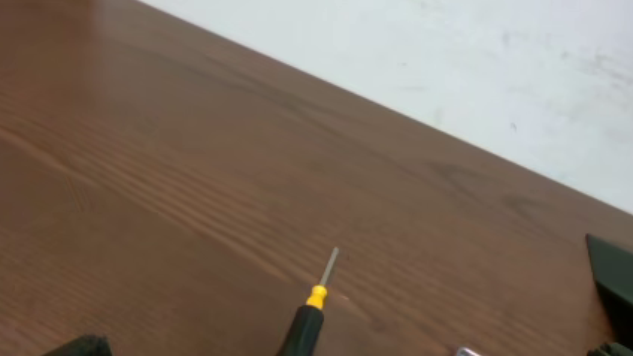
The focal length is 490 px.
depth order the spot at (566, 83) vs the spot at (157, 165) - farther	spot at (566, 83)
the spot at (623, 249) depth (cm)	48.3
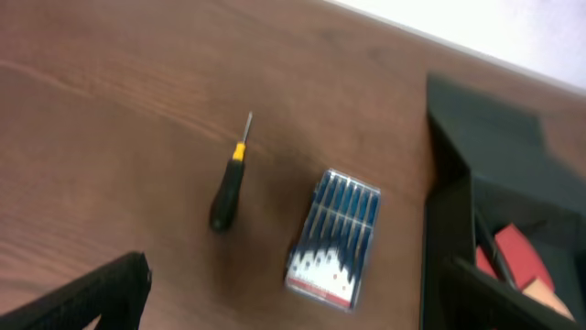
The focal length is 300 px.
the spot at (21, 131) depth (cm)	30.1
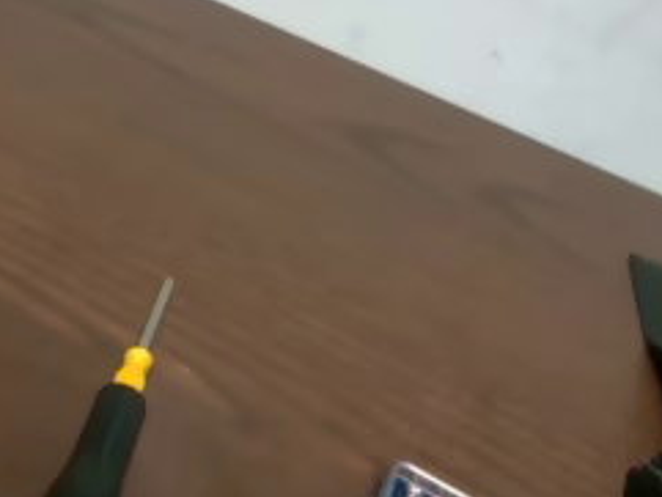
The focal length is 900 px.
the spot at (48, 39) depth (cm)	49.4
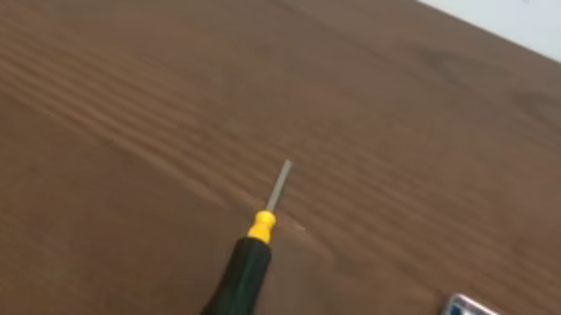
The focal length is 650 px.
the spot at (474, 184) depth (cm)	41.2
